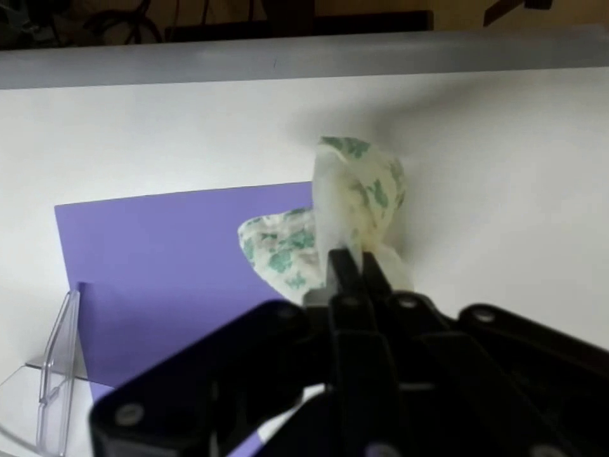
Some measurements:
i need the depth for point <13, 282>
In inches, please. Number only.
Answer:
17.4
What distance separates point <530, 190> from point <146, 102> in inches? Number only.
Answer:
13.5
Camera distance of point <551, 208> in inches? Number only.
Answer:
16.5
what is distance between point <430, 248> and point <94, 346>
In inches, please. Number only.
Answer:
13.3
Seen from the camera, which is farther off, point <530, 190> or point <101, 425>?
Answer:
point <530, 190>
From where this photo was taken, how far away is point <94, 346> in inches? Number only.
Answer:
17.8
How far away from the viewer does point <430, 248> sit in inches? Number only.
Answer:
16.9
Work out how far point <146, 102> is from the camera's viewpoint. In inches, please. Number only.
Answer:
16.0
